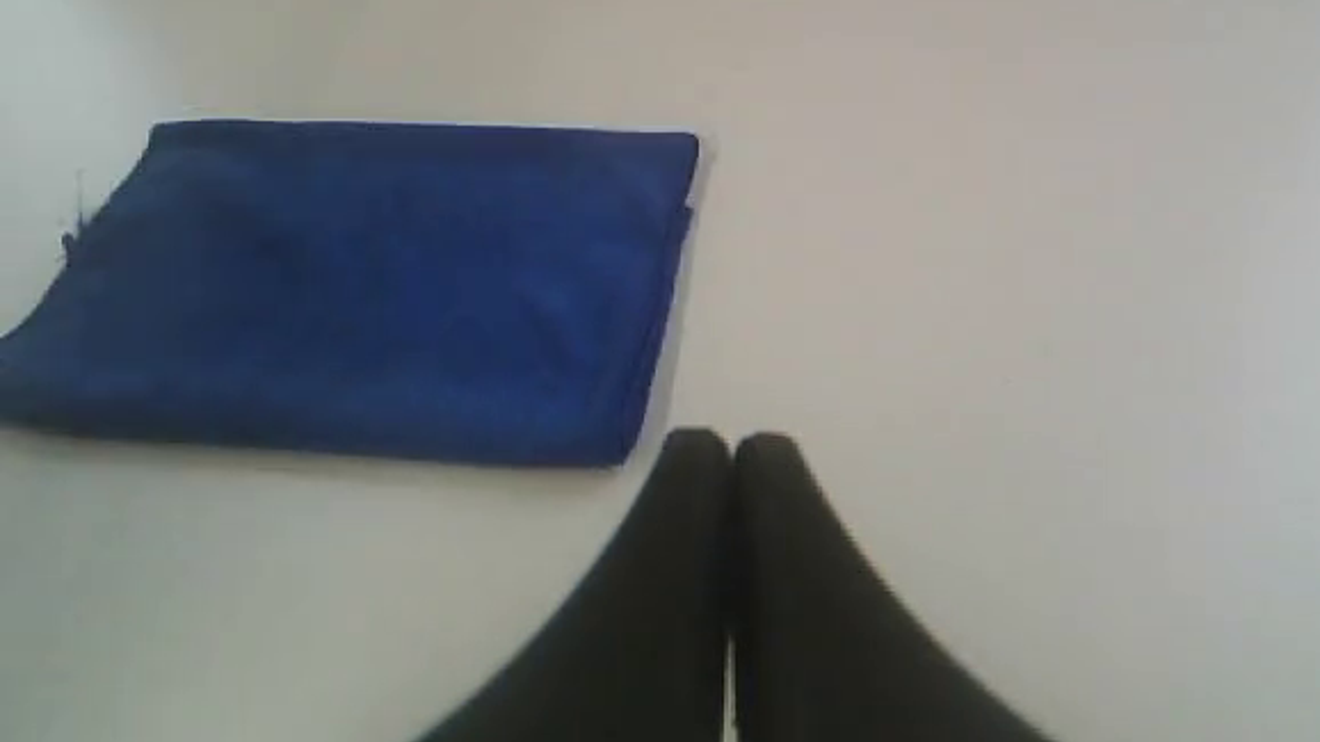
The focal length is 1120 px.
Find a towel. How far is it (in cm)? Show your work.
Pixel: (364, 288)
Endpoints: (53, 282), (678, 302)
Span in the image = √((678 - 53)² + (302 - 282)²) = 625 px
Physical span ≈ 30.6 cm
Depth = focal length × physical span / span in the image = 1120 × 30.6 / 625 = 54.8 cm
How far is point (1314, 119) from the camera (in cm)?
55.0
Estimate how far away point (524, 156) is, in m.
0.574
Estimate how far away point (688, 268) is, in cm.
52.5
